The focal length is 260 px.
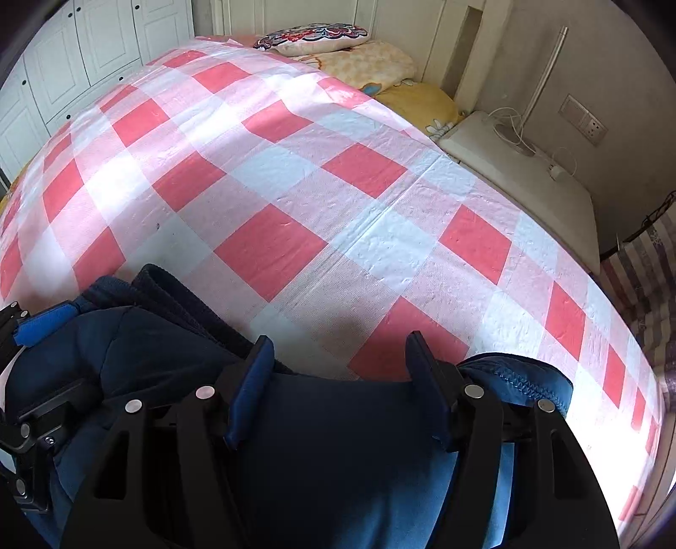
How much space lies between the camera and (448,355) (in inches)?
5.72

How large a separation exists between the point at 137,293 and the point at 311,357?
0.110 metres

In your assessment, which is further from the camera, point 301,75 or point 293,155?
point 301,75

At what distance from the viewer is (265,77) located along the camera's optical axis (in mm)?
229

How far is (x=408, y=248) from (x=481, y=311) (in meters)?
0.068

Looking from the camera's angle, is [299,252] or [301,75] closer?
[299,252]

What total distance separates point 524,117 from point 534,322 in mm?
777

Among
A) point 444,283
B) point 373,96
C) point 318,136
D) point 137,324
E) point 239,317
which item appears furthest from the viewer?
point 373,96

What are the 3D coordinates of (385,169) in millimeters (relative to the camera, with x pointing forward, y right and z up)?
(213, 40, 97)

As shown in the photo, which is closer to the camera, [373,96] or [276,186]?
[276,186]

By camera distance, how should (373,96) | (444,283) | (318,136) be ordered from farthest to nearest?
1. (373,96)
2. (318,136)
3. (444,283)

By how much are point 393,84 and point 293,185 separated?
68.4 cm

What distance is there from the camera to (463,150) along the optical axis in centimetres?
50.4

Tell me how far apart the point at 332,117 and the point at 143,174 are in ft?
0.675

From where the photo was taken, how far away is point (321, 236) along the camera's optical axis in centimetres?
17.5

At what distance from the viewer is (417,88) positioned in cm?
62.6

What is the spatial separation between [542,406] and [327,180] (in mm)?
202

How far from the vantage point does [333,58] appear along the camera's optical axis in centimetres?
51.9

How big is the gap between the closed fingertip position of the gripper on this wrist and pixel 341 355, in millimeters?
13

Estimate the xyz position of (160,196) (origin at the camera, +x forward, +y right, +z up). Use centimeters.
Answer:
(18.1, -15.7, 7.3)

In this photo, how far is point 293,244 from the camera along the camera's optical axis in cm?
17.0

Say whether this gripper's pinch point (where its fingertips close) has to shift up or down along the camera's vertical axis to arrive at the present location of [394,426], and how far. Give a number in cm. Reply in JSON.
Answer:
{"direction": "down", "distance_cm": 2.5}

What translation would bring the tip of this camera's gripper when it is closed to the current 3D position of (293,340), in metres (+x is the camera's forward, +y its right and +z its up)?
(0.013, -0.027, 0.003)

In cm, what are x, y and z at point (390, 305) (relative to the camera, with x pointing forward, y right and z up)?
(15.7, 3.1, -1.5)

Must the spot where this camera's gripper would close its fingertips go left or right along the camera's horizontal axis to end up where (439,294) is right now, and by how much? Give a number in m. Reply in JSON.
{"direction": "right", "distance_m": 0.065}

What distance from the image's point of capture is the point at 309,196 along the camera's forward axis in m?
0.190

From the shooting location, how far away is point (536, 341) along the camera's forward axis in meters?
0.154
